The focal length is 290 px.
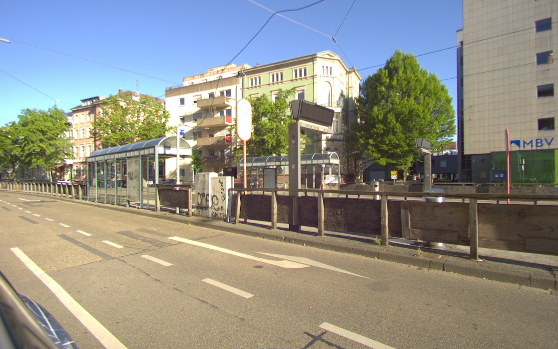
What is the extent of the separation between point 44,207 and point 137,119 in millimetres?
34166

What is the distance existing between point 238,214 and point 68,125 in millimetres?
68636

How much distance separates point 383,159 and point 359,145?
282 cm

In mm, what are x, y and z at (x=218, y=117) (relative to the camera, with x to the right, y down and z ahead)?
(-8249, -8027, 42715)

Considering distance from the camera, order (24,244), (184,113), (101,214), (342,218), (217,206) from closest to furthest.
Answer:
(342,218)
(24,244)
(217,206)
(101,214)
(184,113)

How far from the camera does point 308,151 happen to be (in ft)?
118

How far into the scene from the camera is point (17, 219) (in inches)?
430

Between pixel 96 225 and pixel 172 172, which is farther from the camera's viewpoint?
pixel 172 172

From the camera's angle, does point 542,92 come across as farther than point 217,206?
Yes

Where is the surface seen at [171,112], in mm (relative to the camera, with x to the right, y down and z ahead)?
(-16785, -9631, 47164)

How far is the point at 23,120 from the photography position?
51.8m

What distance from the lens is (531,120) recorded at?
98.1ft

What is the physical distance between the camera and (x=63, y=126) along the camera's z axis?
55.7 meters

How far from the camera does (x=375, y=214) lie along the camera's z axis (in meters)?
5.70

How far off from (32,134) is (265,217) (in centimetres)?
6100

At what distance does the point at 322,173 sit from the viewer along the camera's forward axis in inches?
795

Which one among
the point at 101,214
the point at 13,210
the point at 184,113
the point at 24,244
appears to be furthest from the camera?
the point at 184,113

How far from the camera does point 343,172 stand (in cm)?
3505

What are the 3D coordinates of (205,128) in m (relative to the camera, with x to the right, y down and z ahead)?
(-10.14, -6.53, 42.83)

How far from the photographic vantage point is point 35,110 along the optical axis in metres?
54.2

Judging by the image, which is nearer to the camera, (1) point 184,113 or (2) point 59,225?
(2) point 59,225

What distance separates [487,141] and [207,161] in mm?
34601

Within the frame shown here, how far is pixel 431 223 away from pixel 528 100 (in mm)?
35397
